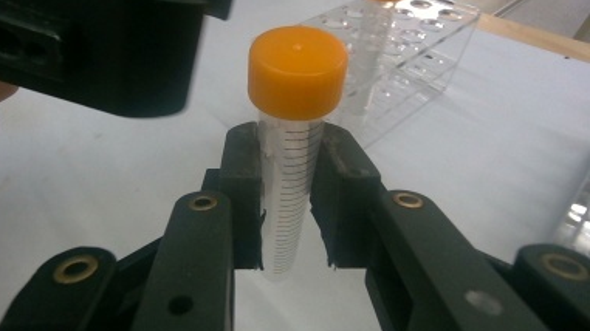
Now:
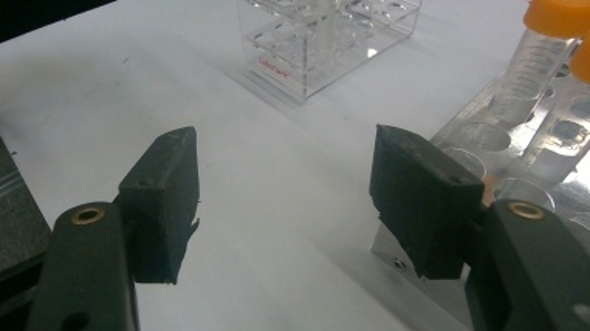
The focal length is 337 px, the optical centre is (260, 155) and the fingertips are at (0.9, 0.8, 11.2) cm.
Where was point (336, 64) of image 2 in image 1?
[370, 129]
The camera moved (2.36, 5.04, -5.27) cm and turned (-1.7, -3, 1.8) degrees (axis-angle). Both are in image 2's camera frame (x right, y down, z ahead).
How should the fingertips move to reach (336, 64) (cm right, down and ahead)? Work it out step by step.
In image 1: (370, 129)
Lens distortion: small
Without the rotation = (370, 129) rotated by (1.7, 3, -1.8) degrees = (389, 115)
Disparity in x = 389 - 336 = 53 px
Pixels from centre = 389 - 260 = 129 px
Depth = (focal length · move right - pixels from centre · move ahead) / disparity = (337 · 2.36 - 129 · (-5.27)) / 53 = (795.32 - (-679.83)) / 53 = 1475.15 / 53 = 27.8 cm
Right of the camera = (x - centre x) · depth / focal length = (336 - 260) · 27.8 / 337 = 6.3 cm
Down from the camera = (y - centre y) · depth / focal length = (64 - 155) · 27.8 / 337 = -7.5 cm
From the fingertips = (right, down, depth) - fingertips = (6.3, -7.5, 27.8) - (0.9, 0.8, 11.2) = (5.4, -8.3, 16.6) cm
Would closing now pinch that exact spot? no
